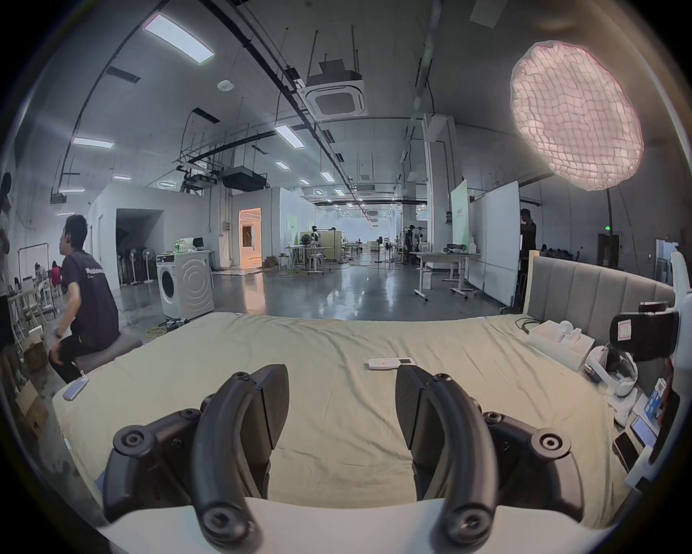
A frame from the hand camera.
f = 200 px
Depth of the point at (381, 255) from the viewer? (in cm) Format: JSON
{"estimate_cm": 680.8}

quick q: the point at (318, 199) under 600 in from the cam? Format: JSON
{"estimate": true}

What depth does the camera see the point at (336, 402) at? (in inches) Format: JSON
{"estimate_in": 18.2}

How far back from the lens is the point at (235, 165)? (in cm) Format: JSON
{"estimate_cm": 597.7}

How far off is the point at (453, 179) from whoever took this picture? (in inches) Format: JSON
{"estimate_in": 206.9}

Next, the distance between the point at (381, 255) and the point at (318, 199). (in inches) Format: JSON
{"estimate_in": 125.7}

